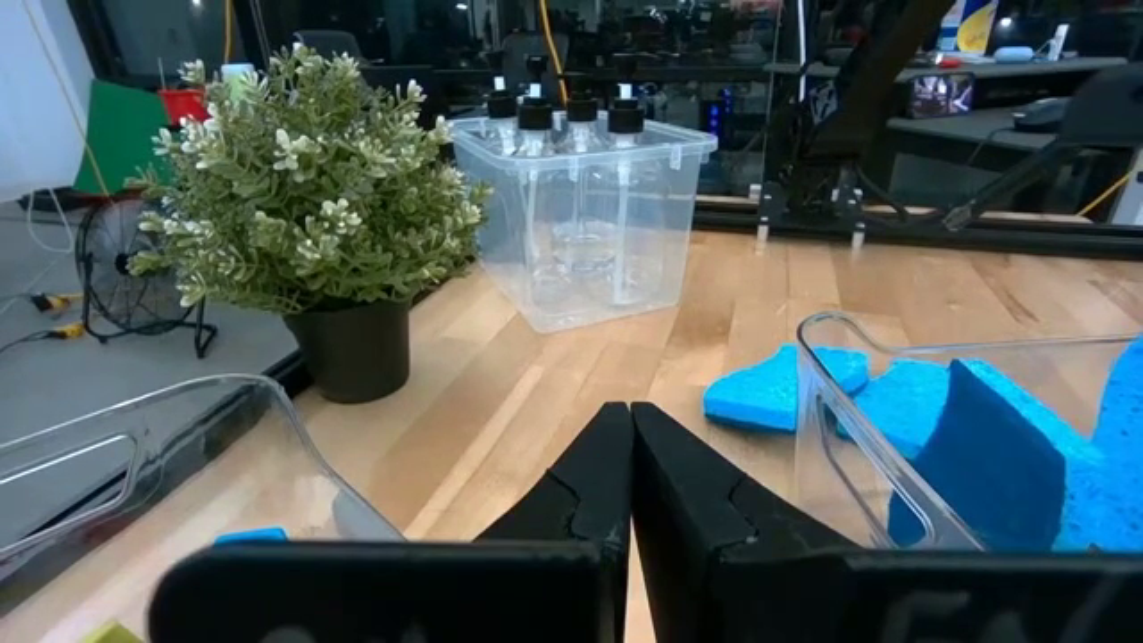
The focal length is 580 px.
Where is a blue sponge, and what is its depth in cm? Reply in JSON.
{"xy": [752, 399], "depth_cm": 35.1}
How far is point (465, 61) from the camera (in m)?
3.549
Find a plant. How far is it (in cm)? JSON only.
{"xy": [318, 217], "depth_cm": 30.1}
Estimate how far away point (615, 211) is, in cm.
46.6
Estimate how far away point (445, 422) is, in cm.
38.3
